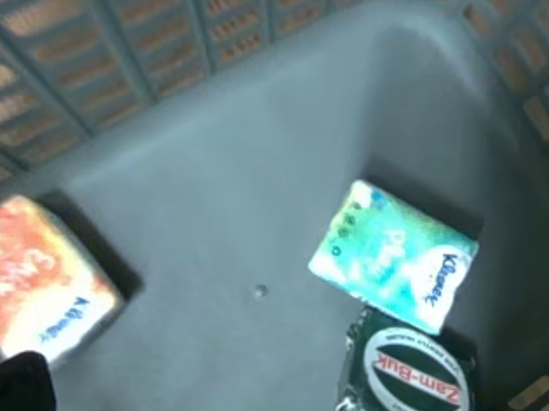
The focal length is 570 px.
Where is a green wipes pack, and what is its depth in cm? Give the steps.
Pixel: (393, 255)
Edge pixels: (332, 224), (455, 290)
Size in pixels = √((455 − 332)² + (290 − 224)²) = 140 px
True size ≈ 7.0 cm
Depth = focal length × true size ÷ size in pixels = 570 × 7.0 ÷ 140 = 28.5 cm
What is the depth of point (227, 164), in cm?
31.0
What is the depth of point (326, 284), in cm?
30.5
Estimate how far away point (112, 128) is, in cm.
29.5
